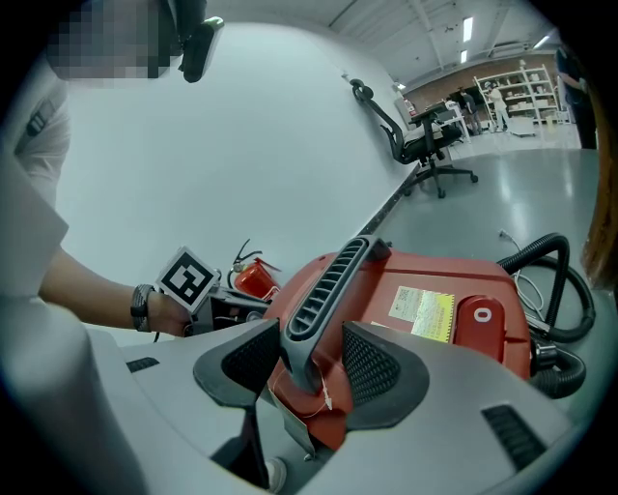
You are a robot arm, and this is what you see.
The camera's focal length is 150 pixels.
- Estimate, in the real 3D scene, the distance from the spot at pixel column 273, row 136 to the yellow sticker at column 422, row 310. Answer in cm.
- 83.7 cm
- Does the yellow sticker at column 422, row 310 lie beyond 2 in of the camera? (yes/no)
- yes
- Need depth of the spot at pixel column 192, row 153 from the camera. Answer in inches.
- 17.2 in
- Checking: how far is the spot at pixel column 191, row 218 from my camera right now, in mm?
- 467 mm
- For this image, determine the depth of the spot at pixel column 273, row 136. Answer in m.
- 0.609 m
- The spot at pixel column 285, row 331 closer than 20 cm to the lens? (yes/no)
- yes
